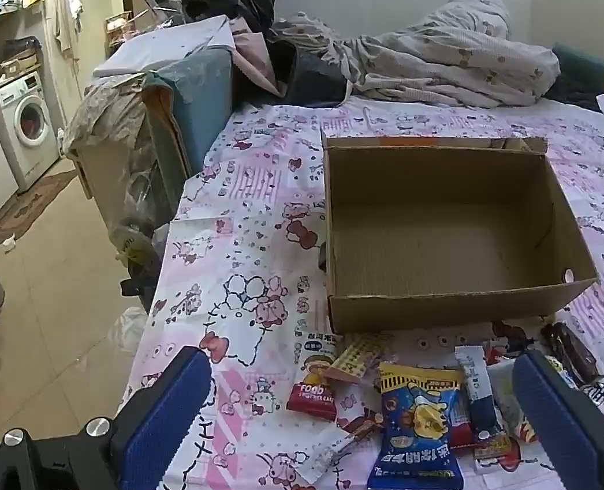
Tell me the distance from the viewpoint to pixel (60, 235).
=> 60.2 inches.
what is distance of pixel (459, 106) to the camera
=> 38.5 inches.
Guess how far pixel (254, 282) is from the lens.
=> 17.5 inches.
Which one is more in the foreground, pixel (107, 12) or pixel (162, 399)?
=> Pixel (162, 399).
